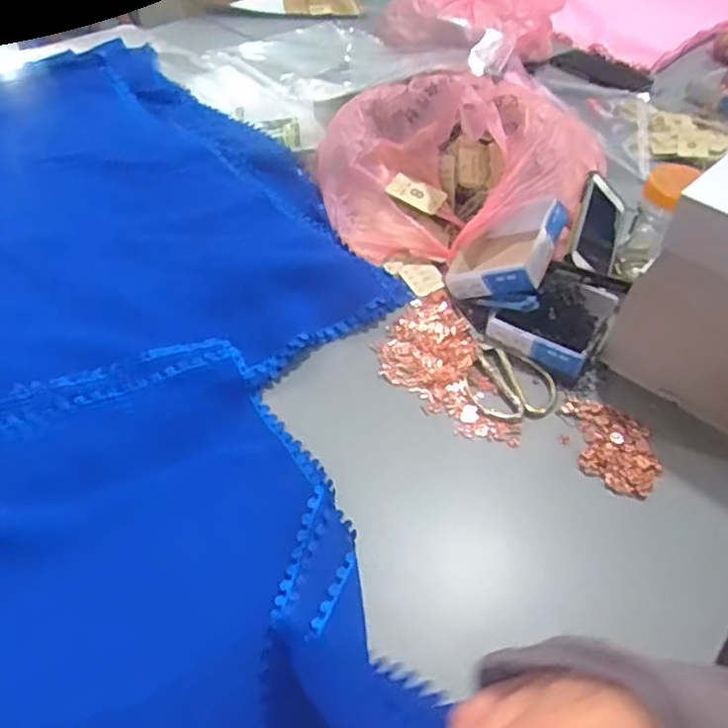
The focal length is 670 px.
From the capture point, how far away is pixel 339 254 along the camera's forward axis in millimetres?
714

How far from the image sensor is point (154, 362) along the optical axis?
0.59m

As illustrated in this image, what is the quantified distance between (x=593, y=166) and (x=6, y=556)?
678 millimetres

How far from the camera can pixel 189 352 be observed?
60.3 cm

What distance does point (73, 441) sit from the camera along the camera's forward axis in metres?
0.55

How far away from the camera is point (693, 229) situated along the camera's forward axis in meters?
0.53

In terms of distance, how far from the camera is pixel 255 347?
62.2 cm

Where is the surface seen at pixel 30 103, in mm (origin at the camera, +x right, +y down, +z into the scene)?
(-434, -339, 878)

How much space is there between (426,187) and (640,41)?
0.73 metres

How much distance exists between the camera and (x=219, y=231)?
71.3 centimetres

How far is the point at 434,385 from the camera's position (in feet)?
2.06

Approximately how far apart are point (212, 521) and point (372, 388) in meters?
0.19

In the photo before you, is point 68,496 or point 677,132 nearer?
point 68,496

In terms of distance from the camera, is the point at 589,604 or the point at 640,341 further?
the point at 640,341

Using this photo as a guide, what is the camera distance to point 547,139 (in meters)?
0.72

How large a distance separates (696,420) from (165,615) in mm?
485

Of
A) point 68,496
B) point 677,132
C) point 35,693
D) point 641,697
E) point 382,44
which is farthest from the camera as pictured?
point 382,44

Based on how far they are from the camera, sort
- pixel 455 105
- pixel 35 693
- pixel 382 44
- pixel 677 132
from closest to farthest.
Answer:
pixel 35 693
pixel 455 105
pixel 677 132
pixel 382 44

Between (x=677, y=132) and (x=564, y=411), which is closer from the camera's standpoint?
(x=564, y=411)

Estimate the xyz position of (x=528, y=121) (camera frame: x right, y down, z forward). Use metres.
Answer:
(0.177, -0.260, 0.724)

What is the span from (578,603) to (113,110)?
2.614 feet

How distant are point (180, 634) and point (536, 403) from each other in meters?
0.36

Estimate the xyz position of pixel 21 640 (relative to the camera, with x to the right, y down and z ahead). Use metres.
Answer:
(-0.245, 0.197, 0.482)
